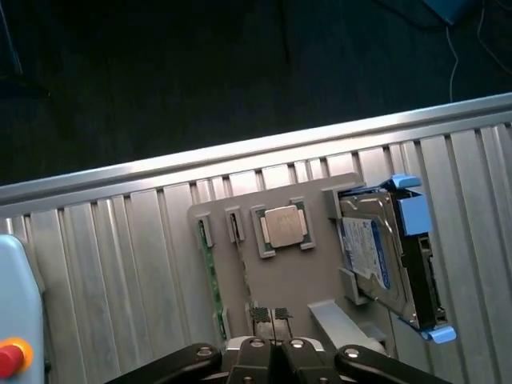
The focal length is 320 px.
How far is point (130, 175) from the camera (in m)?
0.376
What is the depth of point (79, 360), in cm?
36.3
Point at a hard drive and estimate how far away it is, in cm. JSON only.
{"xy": [385, 224], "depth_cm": 24.0}
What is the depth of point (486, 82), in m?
1.305
